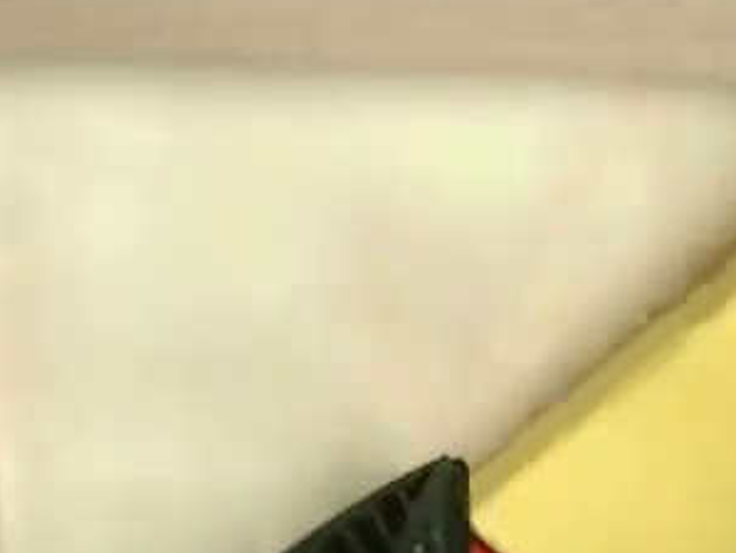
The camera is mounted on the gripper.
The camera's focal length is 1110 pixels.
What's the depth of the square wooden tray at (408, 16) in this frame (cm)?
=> 11.0 cm
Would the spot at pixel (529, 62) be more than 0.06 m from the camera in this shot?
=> yep
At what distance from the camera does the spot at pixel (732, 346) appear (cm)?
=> 11.4 cm
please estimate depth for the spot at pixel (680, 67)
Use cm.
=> 10.9 cm
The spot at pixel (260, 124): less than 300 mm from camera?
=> yep
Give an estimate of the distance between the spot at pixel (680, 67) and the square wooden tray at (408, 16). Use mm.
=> 28 mm
